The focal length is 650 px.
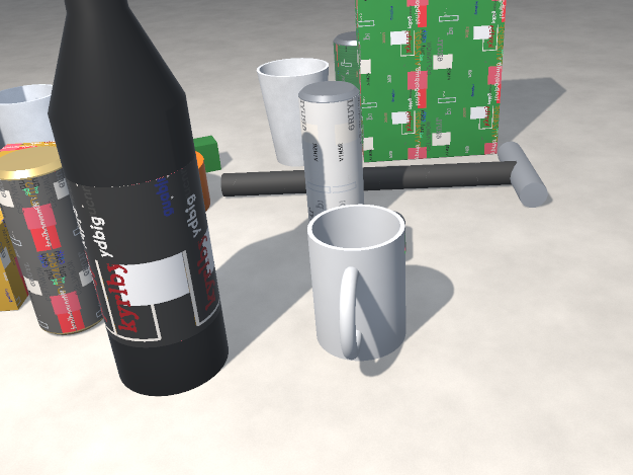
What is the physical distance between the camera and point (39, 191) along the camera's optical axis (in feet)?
1.441

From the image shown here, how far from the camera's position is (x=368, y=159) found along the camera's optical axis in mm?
747

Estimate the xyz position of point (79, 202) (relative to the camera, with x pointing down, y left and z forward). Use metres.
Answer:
(-0.020, 0.134, 0.372)

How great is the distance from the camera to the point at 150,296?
0.393 metres

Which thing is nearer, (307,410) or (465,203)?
(307,410)

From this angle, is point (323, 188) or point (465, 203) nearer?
point (323, 188)

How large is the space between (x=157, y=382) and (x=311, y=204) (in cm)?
22.9

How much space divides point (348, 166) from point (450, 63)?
0.215 m

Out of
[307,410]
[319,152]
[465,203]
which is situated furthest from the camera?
[465,203]

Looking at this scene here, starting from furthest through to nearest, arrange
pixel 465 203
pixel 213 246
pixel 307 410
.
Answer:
pixel 465 203 > pixel 213 246 > pixel 307 410

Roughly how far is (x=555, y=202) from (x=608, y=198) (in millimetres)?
53

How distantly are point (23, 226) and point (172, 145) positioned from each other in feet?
0.499

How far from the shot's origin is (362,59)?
69.1cm

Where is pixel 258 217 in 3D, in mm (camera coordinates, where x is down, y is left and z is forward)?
(-20, 58, 647)

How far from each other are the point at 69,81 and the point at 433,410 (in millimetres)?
281

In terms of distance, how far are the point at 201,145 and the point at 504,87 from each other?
0.488 meters

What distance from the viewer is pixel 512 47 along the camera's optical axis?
1.183 metres

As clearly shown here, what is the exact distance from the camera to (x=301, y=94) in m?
0.548

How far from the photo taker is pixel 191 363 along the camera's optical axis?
425mm

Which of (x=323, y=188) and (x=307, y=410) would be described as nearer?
(x=307, y=410)

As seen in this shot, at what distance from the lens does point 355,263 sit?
40.8 centimetres

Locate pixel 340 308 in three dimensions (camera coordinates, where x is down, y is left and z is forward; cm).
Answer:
(4.2, -1.4, 38.9)

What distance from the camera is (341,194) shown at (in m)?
0.574
